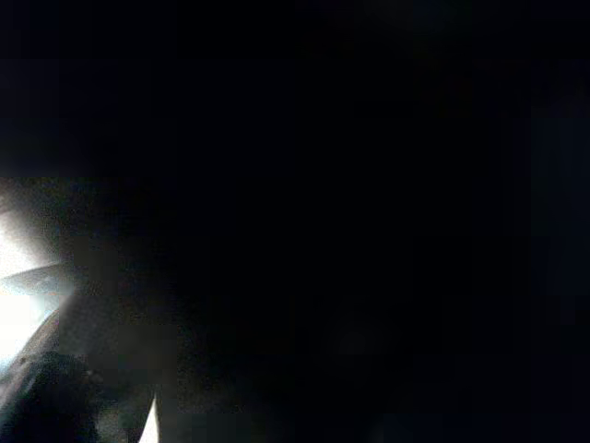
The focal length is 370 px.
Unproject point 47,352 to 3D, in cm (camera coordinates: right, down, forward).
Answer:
(-4.3, 2.3, 6.4)

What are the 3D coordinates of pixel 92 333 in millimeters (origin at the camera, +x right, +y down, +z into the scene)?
(-37, 21, 69)

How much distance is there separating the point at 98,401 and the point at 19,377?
1.7 cm

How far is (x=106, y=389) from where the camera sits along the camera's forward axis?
7.2cm

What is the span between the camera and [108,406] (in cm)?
7.1

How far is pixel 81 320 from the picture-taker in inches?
2.75

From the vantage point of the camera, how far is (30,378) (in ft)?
0.19

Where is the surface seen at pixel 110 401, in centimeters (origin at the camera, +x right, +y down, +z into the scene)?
(-3.6, 3.6, 7.2)

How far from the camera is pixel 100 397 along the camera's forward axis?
0.235ft

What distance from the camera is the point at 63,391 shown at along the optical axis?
6.2cm

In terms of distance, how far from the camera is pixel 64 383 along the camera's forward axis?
6.3 cm

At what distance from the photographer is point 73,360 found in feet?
0.22

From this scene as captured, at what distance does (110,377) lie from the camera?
0.07 metres
